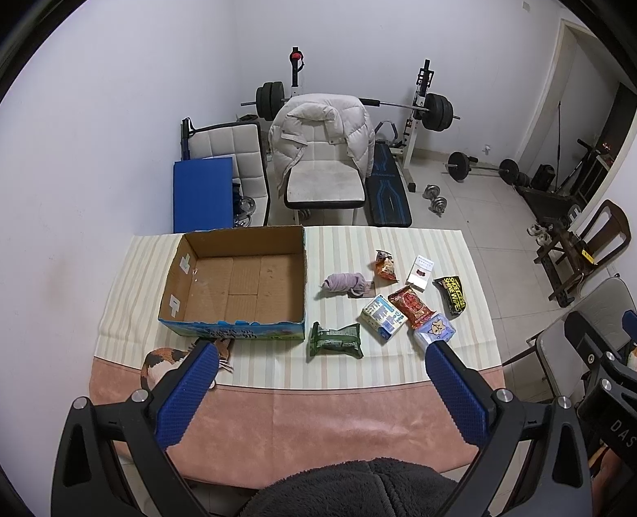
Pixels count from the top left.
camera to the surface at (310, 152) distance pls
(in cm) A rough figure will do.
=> 142 cm
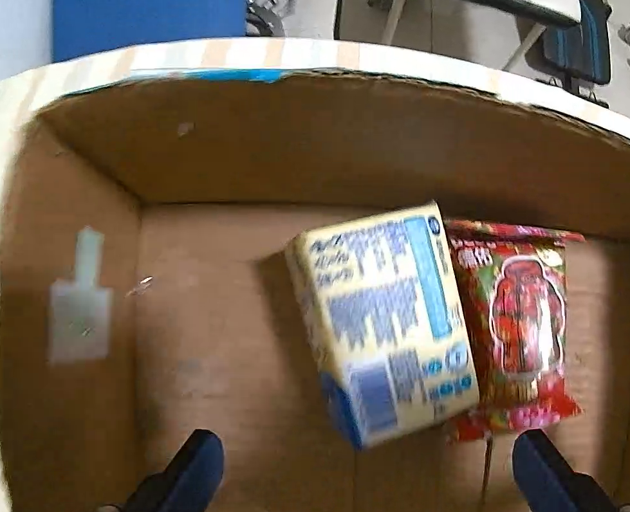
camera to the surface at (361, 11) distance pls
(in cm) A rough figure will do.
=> 97 cm
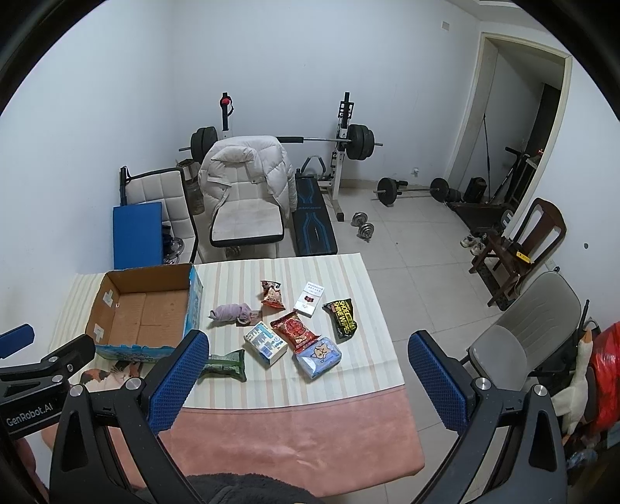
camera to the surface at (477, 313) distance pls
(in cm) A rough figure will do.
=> 149 cm
